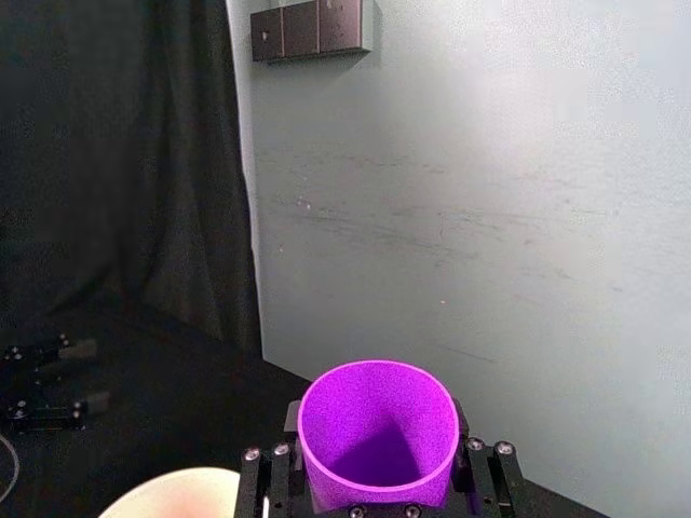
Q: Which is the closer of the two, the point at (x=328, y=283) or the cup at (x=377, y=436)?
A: the cup at (x=377, y=436)
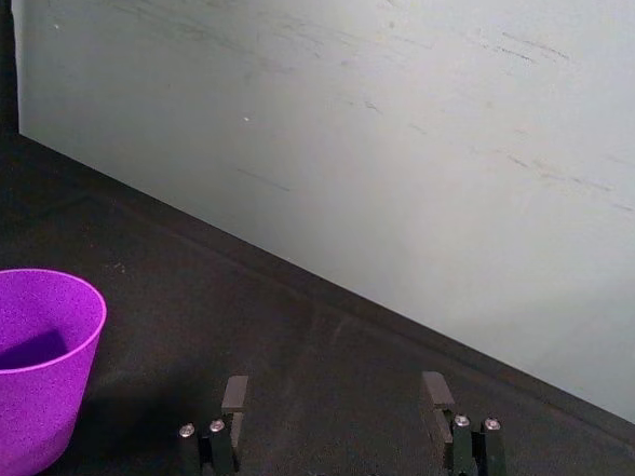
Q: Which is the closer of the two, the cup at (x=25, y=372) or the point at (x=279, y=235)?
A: the cup at (x=25, y=372)
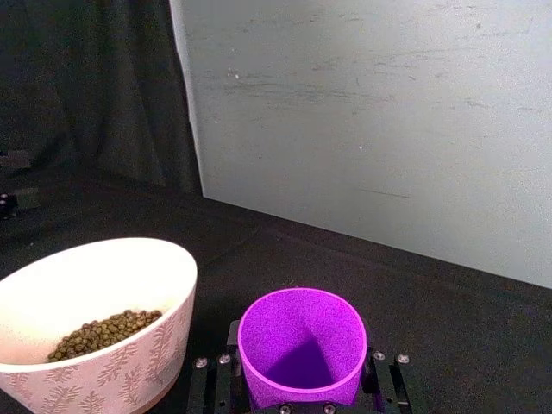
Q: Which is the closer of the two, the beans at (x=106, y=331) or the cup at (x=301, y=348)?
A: the cup
